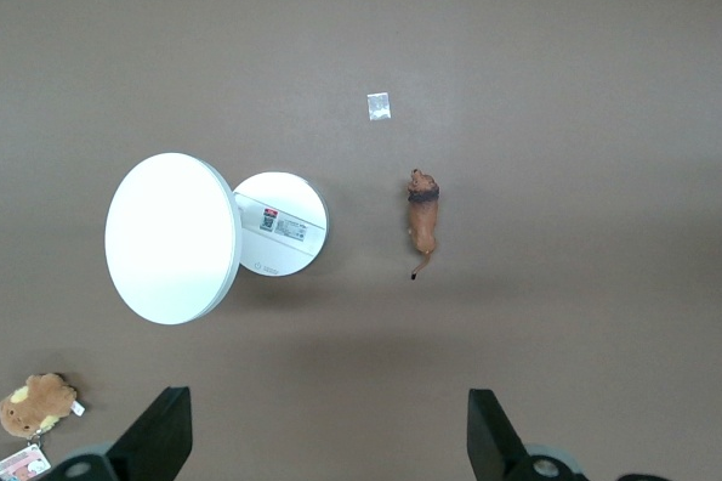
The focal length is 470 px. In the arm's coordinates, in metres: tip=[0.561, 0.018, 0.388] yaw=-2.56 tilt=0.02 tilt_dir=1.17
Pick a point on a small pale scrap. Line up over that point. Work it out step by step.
Small pale scrap: pixel (379, 112)
Going straight down, the gripper lands at: (357, 241)
Offset right in the image ≈ 0.028 m
Offset up in the image ≈ 0.149 m
Image right, in the arm's axes = (cos(yaw), sin(yaw)) = (cos(-2.56), sin(-2.56)) = (-0.836, -0.549)
Image up, in the arm's axes = (-sin(yaw), cos(yaw)) = (0.549, -0.836)
Move = offset right × image right + offset up × image up = 0.028 × (-0.836, -0.549) + 0.149 × (0.549, -0.836) = (0.058, -0.140) m
Target = tip + move = (0.561, 0.018) + (0.058, -0.140) = (0.619, -0.122) m
Distance to move = √(0.058² + (-0.140)²) = 0.152 m
Already lined up (within 0.02 m)? 0.152 ≥ 0.02, so no
